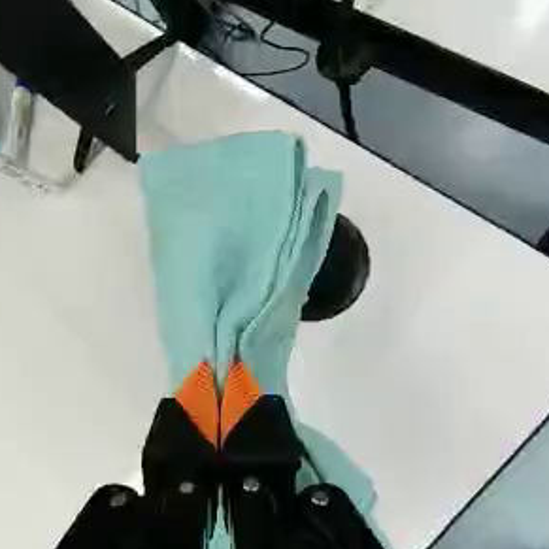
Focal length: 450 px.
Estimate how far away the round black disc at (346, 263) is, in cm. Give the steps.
Real size ≈ 7.3 cm
Edge pixels: (325, 319), (359, 229)
Size in the image = √((359 − 325)² + (319 − 229)²) = 96 px
Distance = focal length × real size ÷ size in the image = 450 × 7.3 ÷ 96 = 34.2 cm
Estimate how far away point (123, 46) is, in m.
0.45
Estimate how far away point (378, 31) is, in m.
0.36
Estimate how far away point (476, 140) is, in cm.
105.1
